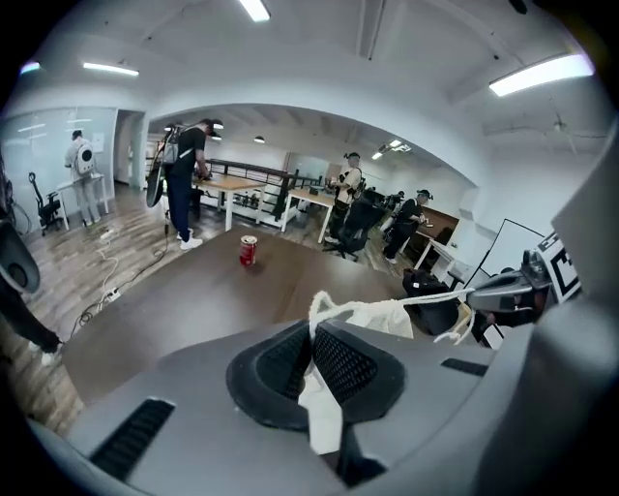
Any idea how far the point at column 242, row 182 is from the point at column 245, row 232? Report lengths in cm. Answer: 172.2 cm
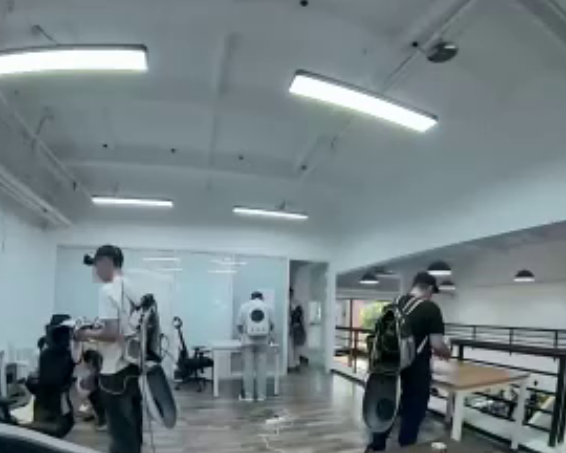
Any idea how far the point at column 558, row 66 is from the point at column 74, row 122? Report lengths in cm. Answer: 547.5 cm
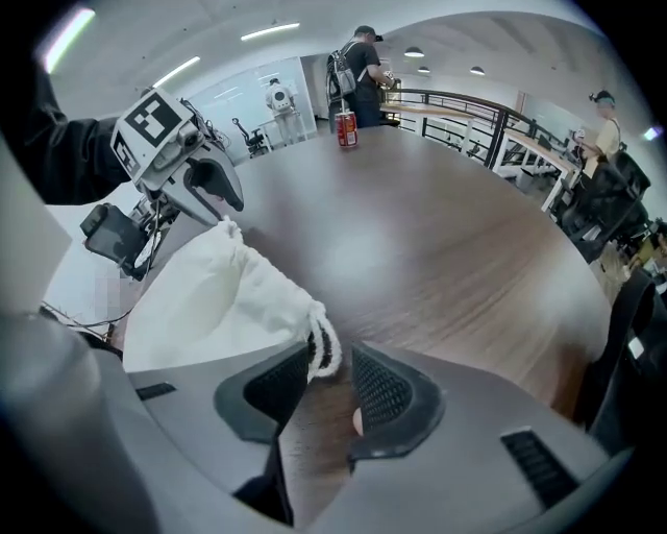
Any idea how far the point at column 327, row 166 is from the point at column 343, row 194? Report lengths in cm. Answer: 12.7 cm
